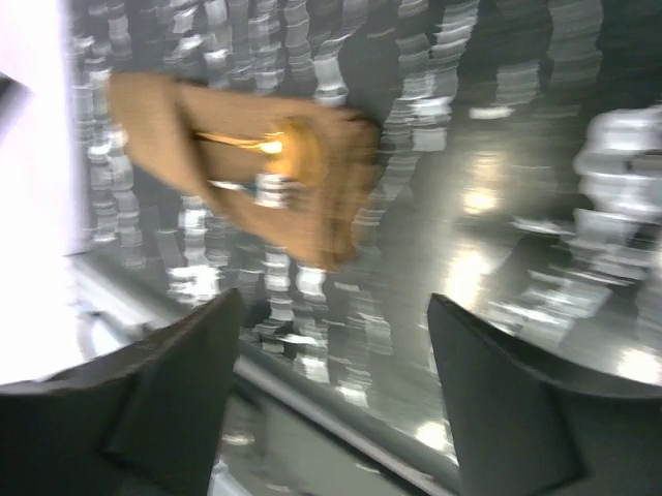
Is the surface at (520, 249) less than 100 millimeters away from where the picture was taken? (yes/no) no
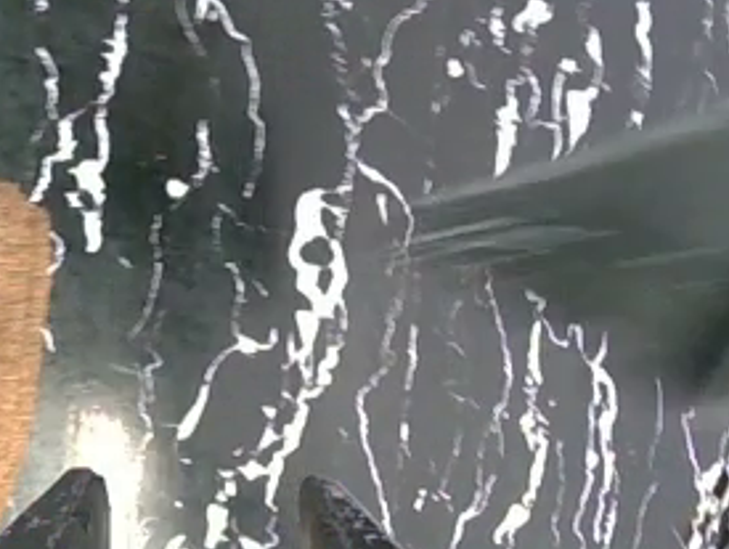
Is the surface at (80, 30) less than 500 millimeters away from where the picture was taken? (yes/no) yes
